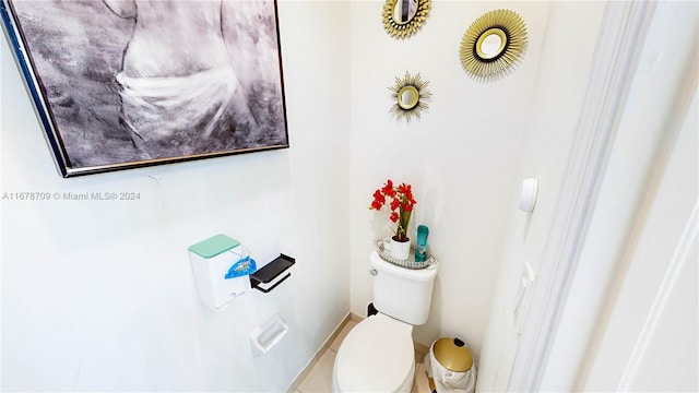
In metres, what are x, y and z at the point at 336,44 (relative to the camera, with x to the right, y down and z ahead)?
(-0.06, -0.74, 1.20)

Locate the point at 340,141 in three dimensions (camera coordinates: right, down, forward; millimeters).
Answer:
(-51, -303, 1348)

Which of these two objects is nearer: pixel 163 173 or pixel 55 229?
pixel 55 229

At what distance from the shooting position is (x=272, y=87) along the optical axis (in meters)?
0.89

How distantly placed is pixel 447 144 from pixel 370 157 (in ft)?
1.36

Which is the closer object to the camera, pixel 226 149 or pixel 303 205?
pixel 226 149

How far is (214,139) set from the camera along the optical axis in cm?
74

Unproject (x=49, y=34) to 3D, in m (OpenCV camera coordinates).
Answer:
(-0.57, -0.31, 0.46)

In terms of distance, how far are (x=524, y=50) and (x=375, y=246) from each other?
1.14 meters

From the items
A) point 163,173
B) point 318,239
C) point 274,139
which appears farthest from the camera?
point 318,239

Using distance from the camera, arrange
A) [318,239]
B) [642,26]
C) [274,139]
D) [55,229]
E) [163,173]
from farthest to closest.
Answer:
[318,239], [274,139], [163,173], [55,229], [642,26]

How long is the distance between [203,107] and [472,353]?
1.76 meters

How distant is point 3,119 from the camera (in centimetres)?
46

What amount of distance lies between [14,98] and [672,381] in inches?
42.0

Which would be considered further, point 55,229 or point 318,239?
point 318,239

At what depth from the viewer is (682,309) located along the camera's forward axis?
0.82ft

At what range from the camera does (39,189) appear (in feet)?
1.66

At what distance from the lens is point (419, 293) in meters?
1.29

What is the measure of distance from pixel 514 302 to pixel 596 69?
1.89ft

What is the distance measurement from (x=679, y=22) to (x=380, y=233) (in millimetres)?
1315

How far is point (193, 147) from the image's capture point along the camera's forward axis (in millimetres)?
702

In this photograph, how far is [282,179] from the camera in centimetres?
105

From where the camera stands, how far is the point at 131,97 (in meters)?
0.57
